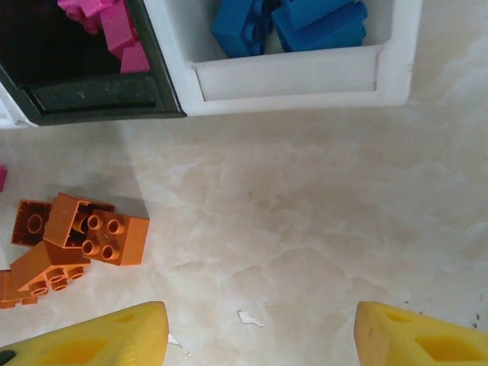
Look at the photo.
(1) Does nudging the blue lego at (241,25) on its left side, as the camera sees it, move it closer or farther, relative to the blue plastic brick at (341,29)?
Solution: closer
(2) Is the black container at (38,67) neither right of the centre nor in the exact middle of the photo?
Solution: yes
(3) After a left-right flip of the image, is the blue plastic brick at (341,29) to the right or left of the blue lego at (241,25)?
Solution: left
